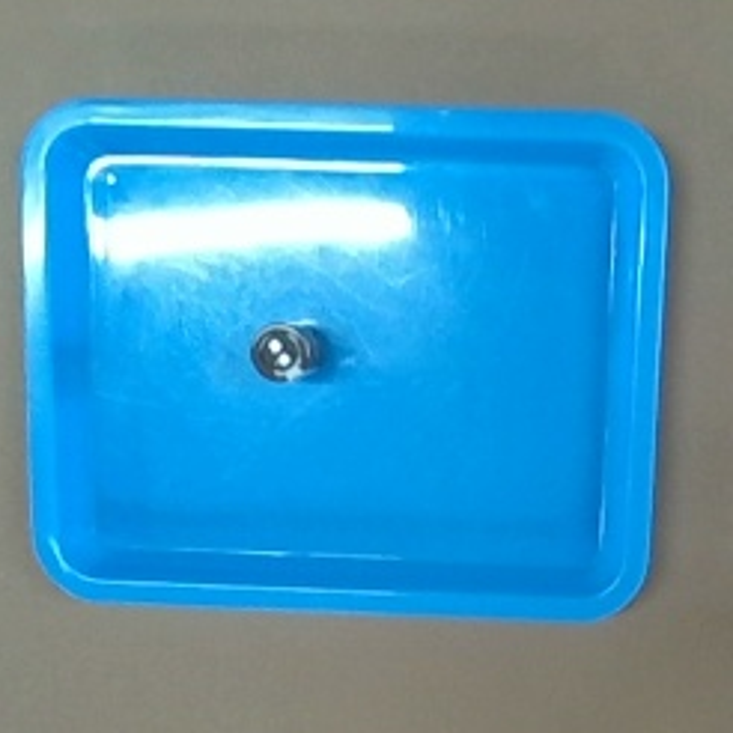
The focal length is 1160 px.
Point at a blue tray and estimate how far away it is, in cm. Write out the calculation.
Pixel: (344, 344)
Edge pixels: (27, 347), (655, 369)
Size in the image = √((655 - 27)² + (369 - 347)²) = 628 px
Real size ≈ 32.9 cm
Distance from the camera = focal length × real size / size in the image = 1160 × 32.9 / 628 = 60.8 cm
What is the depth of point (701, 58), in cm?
59.7
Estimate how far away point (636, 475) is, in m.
0.609
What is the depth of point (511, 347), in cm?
62.4
